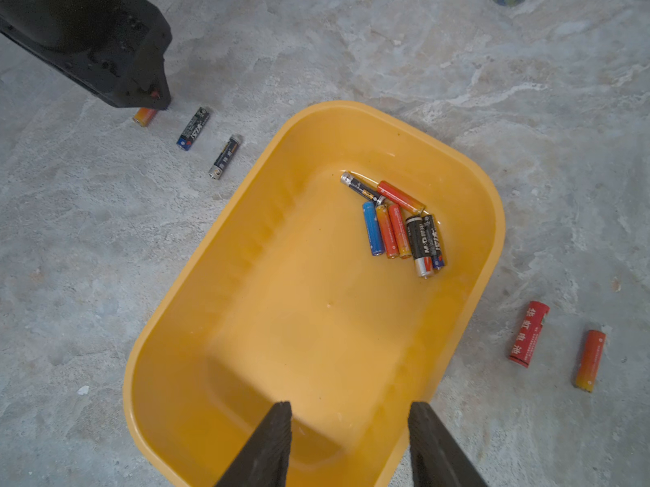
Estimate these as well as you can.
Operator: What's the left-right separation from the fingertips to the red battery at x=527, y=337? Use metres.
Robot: Right 0.136 m
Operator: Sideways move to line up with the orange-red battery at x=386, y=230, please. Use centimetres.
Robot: Right 3.0 cm
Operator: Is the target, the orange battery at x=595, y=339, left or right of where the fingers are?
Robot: Right
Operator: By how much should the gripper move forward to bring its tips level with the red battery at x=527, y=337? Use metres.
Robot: ~0.100 m
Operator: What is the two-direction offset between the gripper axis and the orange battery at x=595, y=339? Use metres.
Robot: Right 0.188 m; down 0.057 m
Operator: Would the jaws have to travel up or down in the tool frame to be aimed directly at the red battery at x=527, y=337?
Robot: Down
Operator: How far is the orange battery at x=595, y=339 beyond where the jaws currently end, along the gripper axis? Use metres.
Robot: ~0.100 m
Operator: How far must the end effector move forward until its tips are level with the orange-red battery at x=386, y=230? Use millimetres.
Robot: ~156 mm
